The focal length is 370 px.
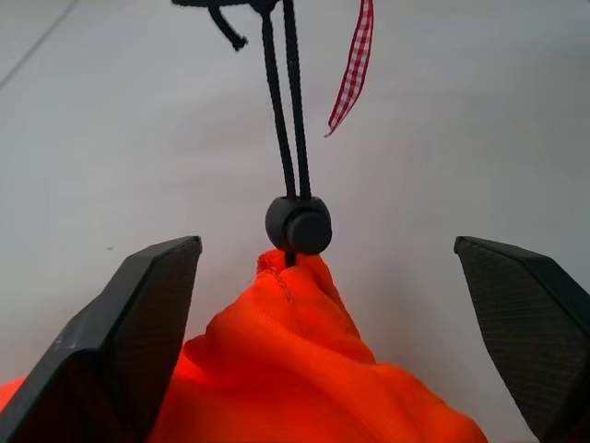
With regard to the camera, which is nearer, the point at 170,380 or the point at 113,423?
the point at 113,423

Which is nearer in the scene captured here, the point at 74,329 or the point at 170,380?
the point at 74,329

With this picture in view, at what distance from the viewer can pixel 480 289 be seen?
0.090 metres

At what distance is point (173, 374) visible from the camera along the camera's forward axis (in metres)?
0.083

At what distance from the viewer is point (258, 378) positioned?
79mm

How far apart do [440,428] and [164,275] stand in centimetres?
6.3

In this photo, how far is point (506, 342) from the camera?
78 millimetres

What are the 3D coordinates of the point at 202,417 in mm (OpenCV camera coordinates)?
(-20, 41, 76)

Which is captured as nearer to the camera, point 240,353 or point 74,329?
point 74,329

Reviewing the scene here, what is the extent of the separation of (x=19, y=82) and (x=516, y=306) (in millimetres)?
284

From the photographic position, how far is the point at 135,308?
6.4 cm

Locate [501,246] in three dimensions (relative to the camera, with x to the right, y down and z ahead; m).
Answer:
(0.050, 0.006, 0.087)

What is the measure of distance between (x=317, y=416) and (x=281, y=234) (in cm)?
4.3

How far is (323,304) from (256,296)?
0.016 m

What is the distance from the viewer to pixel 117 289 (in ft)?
0.218

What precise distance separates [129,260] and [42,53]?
249 millimetres

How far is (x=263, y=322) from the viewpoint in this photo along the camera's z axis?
8.2cm

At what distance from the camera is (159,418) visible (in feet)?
0.247

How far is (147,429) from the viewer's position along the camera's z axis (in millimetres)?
69

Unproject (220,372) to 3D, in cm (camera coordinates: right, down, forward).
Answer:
(-1.7, 3.4, 8.2)

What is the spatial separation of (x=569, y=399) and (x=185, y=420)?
0.073m
